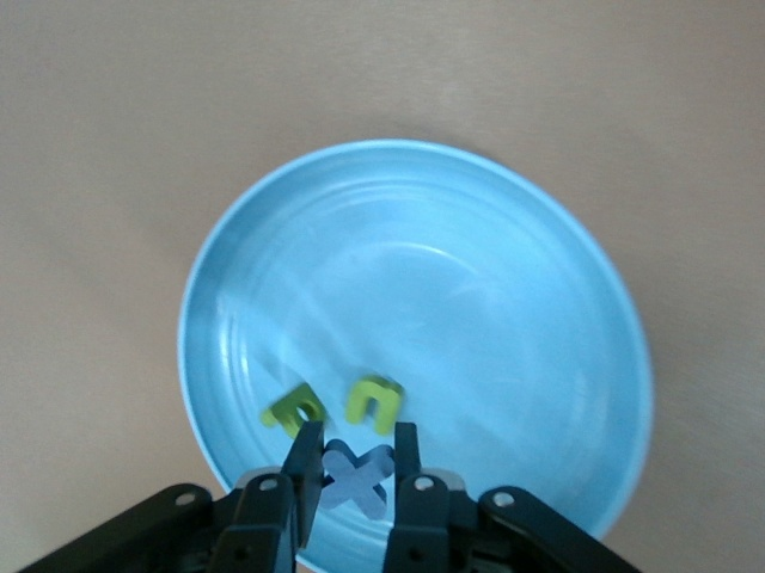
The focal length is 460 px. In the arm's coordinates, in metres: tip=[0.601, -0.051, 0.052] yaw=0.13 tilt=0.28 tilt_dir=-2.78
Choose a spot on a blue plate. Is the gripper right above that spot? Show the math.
Blue plate: at (478, 299)
Going straight down, the gripper lands at: (357, 466)
Gap right in the image ≈ 0.037 m
Gap up in the image ≈ 0.053 m
Image right, in the arm's axes = (cos(yaw), sin(yaw)) = (cos(0.13), sin(0.13)) = (0.992, 0.130)
Image up, in the arm's axes = (-sin(yaw), cos(yaw)) = (-0.130, 0.992)
Move = gap right × image right + gap up × image up = 0.037 × (0.992, 0.130) + 0.053 × (-0.130, 0.992) = (0.030, 0.057) m
New position = tip + move = (0.601, -0.051) + (0.030, 0.057) = (0.631, 0.006) m
Distance to move = √(0.030² + 0.057²) = 0.064 m
Lined up (within 0.02 m)? 0.064 ≥ 0.02, so no
